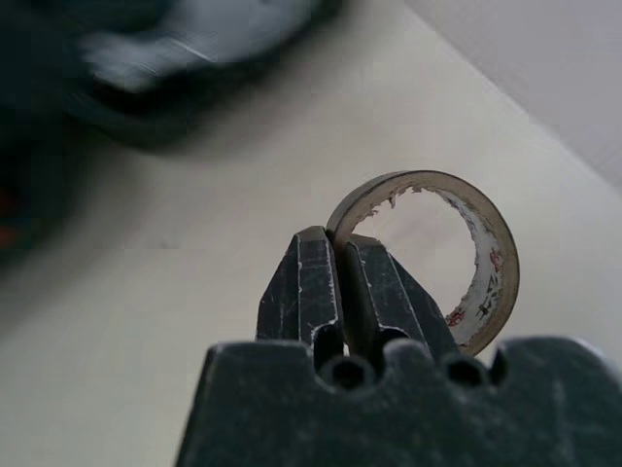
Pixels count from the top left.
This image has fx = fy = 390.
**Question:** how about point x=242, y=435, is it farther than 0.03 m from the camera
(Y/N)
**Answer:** Y.

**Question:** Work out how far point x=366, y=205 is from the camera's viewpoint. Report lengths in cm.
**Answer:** 9.9 cm.

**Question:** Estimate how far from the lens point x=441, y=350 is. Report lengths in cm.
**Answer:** 6.3 cm.

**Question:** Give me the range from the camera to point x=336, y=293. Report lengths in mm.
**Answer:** 71 mm.

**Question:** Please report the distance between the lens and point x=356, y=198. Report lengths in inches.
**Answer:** 3.9 in.

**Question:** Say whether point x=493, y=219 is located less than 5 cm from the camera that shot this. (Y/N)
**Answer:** N.

